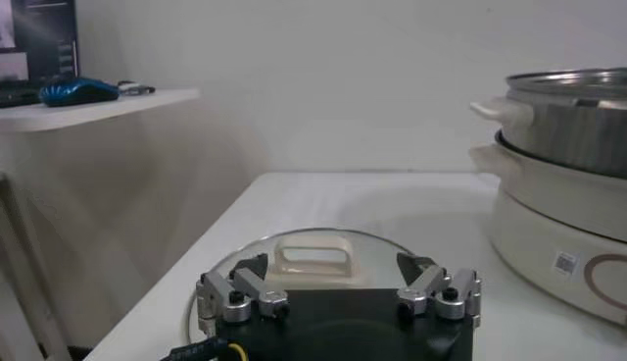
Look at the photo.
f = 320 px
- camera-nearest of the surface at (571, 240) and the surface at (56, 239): the surface at (571, 240)
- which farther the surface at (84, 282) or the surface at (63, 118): the surface at (84, 282)
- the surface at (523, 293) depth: 35.2 centimeters
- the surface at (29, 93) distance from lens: 53.8 centimeters
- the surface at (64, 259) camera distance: 103.9 centimeters
